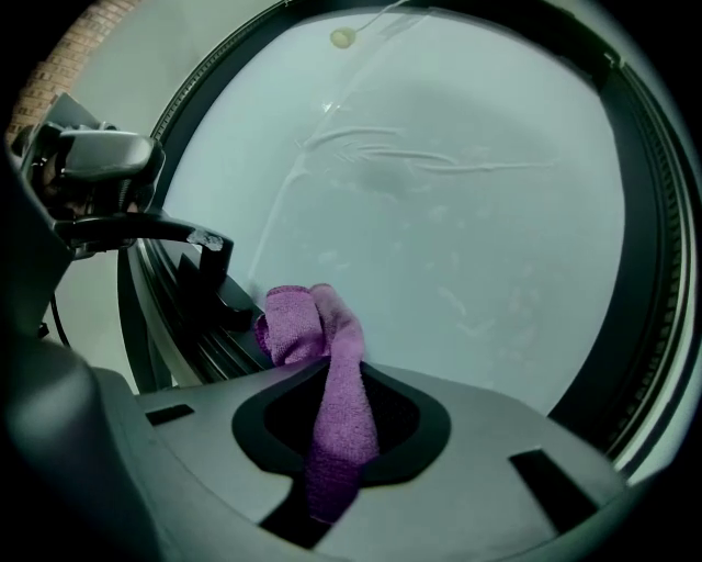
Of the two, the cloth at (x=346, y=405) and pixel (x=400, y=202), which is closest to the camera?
the cloth at (x=346, y=405)

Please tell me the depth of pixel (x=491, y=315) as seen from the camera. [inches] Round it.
4 inches

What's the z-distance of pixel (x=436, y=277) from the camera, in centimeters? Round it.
12 centimeters

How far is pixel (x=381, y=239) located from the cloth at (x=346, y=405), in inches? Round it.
5 inches

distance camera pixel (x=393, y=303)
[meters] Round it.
0.13 meters

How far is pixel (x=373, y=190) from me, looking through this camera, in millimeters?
128 millimeters

